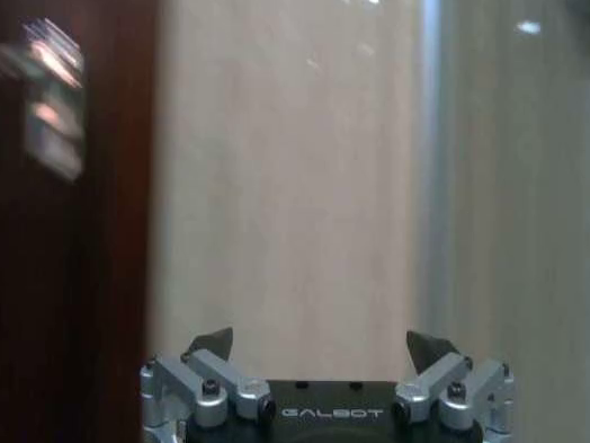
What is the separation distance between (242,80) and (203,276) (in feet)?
0.76

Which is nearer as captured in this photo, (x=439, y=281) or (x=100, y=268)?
(x=100, y=268)

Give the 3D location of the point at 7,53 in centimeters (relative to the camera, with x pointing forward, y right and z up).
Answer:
(50.4, -39.1, 17.1)

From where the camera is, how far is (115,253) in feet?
1.81

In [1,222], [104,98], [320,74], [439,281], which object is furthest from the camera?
[439,281]

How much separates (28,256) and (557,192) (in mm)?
999

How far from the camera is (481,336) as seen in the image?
723 mm

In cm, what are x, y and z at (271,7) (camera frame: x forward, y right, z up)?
(58.5, -3.6, 25.8)

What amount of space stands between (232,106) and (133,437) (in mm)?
399

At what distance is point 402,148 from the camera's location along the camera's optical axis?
0.70 metres

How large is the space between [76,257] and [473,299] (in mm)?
698

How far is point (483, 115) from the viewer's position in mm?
738

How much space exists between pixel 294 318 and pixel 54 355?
34.2 centimetres

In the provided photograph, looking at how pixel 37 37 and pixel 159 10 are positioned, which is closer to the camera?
pixel 37 37

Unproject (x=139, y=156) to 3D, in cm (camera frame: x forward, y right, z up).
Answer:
(57.1, -24.1, 7.6)

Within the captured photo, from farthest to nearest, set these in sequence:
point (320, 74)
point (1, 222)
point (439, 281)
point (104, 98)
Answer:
point (439, 281) → point (320, 74) → point (104, 98) → point (1, 222)

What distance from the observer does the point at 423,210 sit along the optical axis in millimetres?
713

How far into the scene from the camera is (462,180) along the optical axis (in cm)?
73.9

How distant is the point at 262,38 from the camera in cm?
57.5

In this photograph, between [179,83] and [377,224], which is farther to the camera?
[377,224]

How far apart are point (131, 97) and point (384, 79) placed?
1.450 feet

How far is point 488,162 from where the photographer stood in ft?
2.46

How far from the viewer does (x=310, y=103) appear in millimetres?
608
